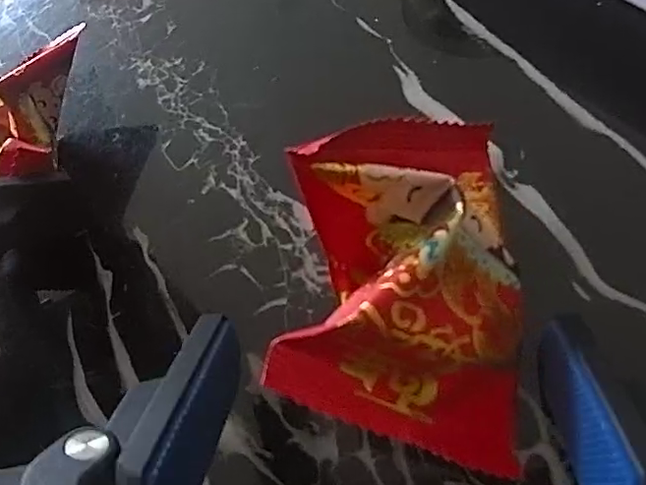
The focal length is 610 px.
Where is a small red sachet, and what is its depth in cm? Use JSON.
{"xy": [413, 357], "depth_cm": 10.5}
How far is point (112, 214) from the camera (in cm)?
16.6
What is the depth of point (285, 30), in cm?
19.6
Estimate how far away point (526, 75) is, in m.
0.170
